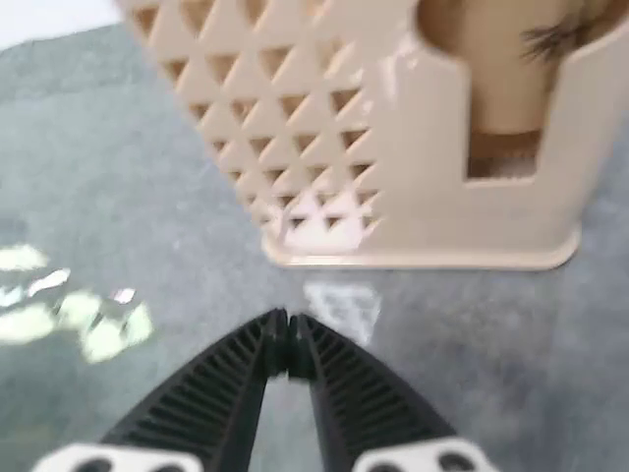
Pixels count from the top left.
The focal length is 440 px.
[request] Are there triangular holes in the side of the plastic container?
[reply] Yes, there are.
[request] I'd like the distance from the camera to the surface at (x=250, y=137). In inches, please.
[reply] about 5.8 in
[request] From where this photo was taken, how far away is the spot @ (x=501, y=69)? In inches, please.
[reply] about 4.5 in
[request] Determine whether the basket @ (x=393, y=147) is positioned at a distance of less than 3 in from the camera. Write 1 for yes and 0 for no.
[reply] 0
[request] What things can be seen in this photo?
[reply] A beige plastic container with something inside it, a black gripper with white parts, and a grey surface with bright patches of light are in view.
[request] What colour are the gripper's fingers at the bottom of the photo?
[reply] The gripper's fingers are black.
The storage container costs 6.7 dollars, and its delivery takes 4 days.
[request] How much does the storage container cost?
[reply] The storage container costs 6.7 dollars.
